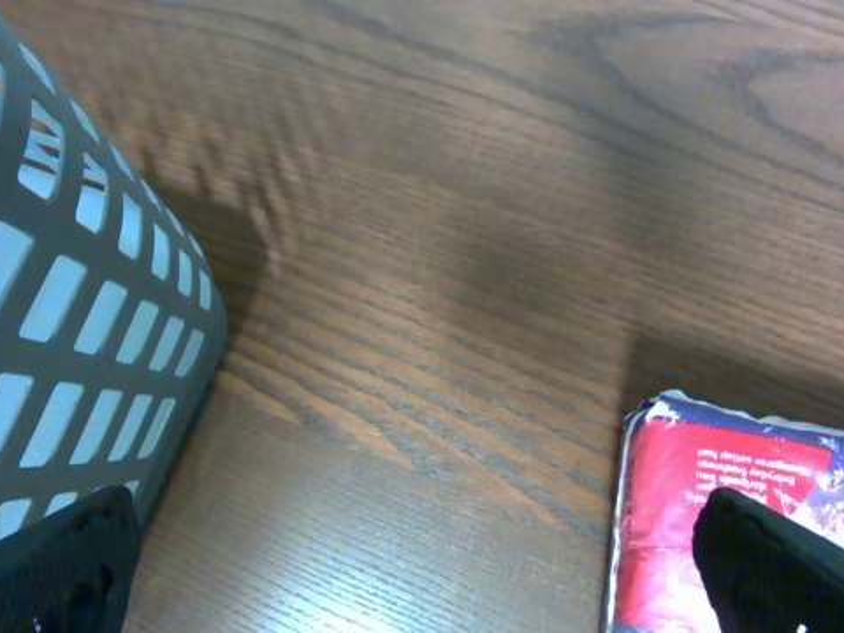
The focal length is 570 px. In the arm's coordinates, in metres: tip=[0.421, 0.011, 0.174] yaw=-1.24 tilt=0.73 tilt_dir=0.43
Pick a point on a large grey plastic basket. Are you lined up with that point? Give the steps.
Large grey plastic basket: at (37, 308)
Where the gripper would land if lowered straight down: (443, 491)
Offset right in the picture ≈ -0.103 m
Offset up in the picture ≈ 0.049 m
Picture right, in the arm's axes = (cos(yaw), sin(yaw)) = (cos(-1.24), sin(-1.24)) = (0.325, -0.946)
Picture up, in the arm's axes = (-sin(yaw), cos(yaw)) = (0.946, 0.325)
Move = offset right · picture right + offset up · picture up = -0.103 · (0.325, -0.946) + 0.049 · (0.946, 0.325) = (0.013, 0.113) m
Goal = tip + move = (0.421, 0.011) + (0.013, 0.113) = (0.434, 0.124) m
Distance to move = √(0.013² + 0.113²) = 0.114 m
Lined up (within 0.02 m)? 0.114 ≥ 0.02, so no
